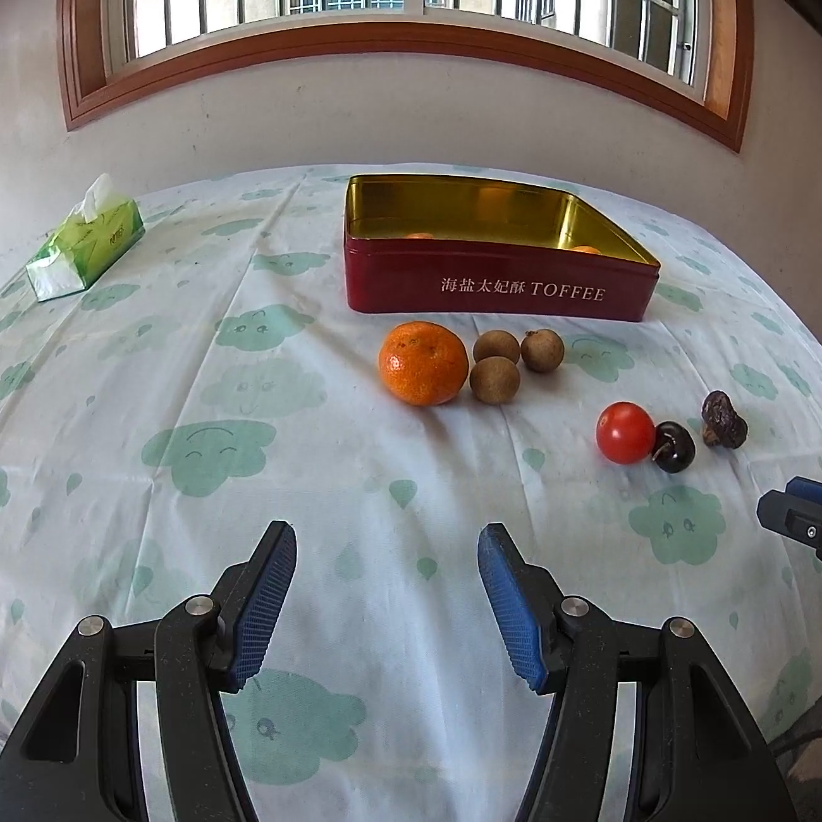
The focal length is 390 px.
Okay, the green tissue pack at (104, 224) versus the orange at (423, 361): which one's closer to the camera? orange
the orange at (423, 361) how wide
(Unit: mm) 42
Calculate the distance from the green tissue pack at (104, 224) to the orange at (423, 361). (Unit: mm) 402
